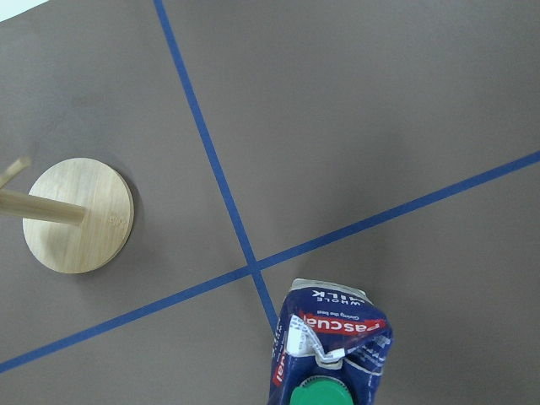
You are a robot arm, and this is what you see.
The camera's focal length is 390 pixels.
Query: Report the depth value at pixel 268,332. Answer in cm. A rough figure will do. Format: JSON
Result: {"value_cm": 41}
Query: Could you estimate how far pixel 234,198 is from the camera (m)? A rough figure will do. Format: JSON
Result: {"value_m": 0.43}
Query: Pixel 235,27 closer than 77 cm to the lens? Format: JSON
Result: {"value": true}
